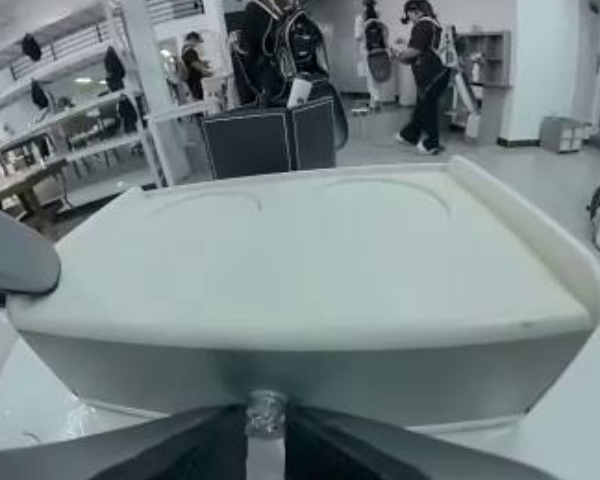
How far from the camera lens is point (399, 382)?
0.281ft

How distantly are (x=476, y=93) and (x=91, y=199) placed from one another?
13.813 feet

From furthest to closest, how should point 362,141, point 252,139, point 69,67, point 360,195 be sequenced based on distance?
1. point 362,141
2. point 69,67
3. point 252,139
4. point 360,195

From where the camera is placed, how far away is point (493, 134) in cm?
294.8

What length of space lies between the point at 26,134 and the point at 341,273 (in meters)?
3.34

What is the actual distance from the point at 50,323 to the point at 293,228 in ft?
0.38

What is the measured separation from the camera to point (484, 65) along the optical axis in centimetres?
274.3

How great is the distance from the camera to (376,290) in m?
0.09

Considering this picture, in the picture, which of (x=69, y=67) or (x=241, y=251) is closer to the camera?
(x=241, y=251)

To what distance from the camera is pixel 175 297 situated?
0.314 ft

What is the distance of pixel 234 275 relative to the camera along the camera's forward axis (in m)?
0.10

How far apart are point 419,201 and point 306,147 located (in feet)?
0.33

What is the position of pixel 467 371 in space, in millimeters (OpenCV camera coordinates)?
(58, 43, 83)

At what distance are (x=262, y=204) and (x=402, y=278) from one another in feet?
0.29

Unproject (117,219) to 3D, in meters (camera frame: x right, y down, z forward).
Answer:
(-0.116, -0.015, 0.157)

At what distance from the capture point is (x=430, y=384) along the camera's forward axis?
0.282 ft

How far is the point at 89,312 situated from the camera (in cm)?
8.9

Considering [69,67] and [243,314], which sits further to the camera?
[69,67]

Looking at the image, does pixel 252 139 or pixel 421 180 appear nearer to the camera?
pixel 421 180

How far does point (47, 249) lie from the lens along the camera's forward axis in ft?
0.31

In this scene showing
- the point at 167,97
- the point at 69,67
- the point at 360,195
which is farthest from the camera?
the point at 167,97

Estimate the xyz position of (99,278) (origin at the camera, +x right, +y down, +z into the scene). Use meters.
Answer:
(-0.091, 0.016, 0.106)

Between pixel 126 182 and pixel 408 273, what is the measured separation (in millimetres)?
3071
